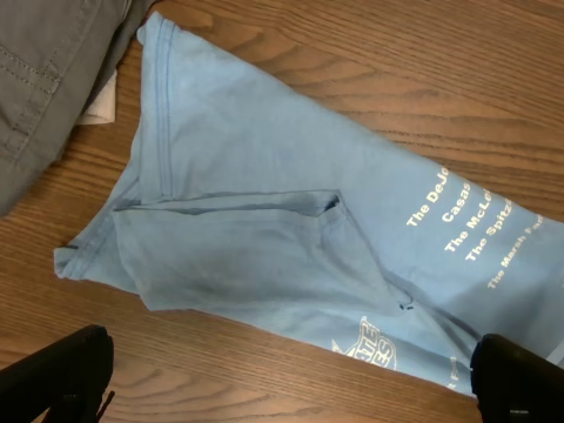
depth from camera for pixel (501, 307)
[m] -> 0.317
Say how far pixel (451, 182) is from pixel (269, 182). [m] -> 0.142
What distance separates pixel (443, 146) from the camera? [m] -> 0.308
